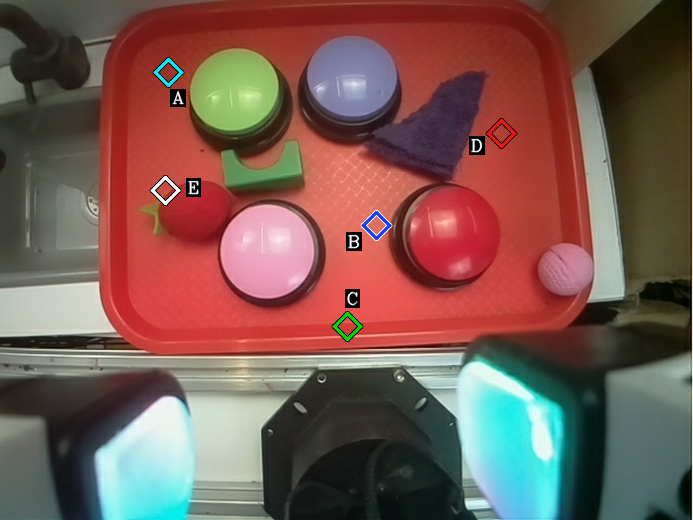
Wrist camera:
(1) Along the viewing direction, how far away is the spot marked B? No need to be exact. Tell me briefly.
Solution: Estimated at 301 mm.
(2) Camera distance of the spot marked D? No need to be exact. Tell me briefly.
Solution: Somewhere near 308 mm.
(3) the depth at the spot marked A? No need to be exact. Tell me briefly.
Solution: 305 mm.
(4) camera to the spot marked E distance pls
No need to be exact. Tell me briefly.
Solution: Around 300 mm.
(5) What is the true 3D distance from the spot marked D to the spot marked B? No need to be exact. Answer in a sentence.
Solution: It comes to 140 mm.
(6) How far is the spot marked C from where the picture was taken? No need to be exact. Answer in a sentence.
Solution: It's roughly 296 mm from the lens.
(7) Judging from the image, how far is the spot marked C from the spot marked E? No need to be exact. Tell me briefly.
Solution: Roughly 192 mm.
